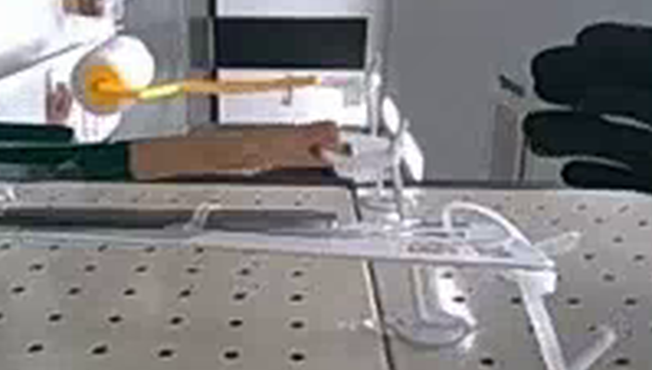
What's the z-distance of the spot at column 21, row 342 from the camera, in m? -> 0.308 meters.
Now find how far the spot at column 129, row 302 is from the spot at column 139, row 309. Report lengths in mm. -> 10 millimeters.
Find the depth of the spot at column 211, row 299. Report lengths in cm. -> 35.7 centimeters.
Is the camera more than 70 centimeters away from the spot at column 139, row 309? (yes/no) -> No.
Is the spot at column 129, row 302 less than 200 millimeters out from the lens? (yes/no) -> No.
